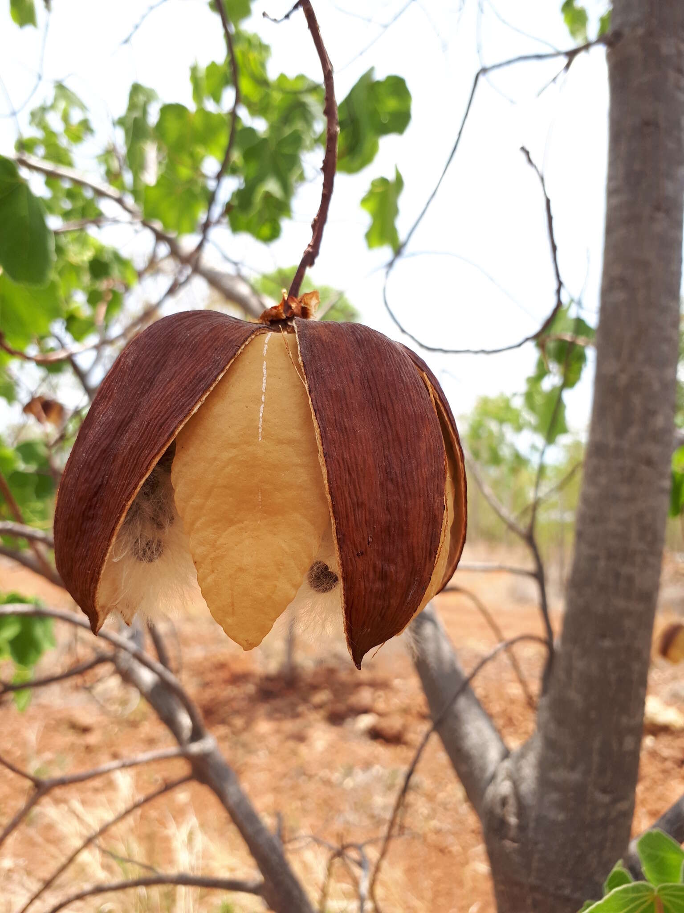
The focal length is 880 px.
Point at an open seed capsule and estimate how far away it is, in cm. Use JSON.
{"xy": [262, 479], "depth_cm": 16.4}
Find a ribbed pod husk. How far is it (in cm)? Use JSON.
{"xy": [354, 458], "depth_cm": 16.3}
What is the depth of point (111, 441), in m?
0.173
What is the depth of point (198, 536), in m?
0.167
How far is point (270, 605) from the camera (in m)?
0.164
